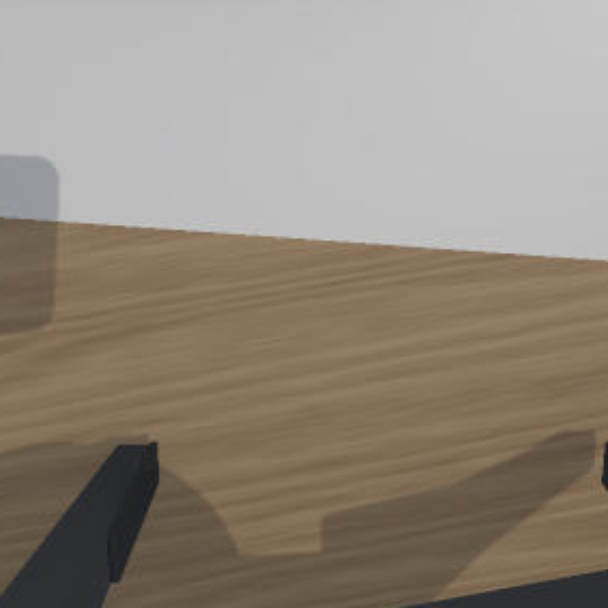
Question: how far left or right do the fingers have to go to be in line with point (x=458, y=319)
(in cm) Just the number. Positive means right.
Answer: +1.5

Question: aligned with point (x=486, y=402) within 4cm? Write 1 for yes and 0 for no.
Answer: 1

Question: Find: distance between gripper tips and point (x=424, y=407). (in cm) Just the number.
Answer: 1.4

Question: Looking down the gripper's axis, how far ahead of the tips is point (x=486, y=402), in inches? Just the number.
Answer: 0.3

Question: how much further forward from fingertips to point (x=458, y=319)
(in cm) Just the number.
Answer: 0.8

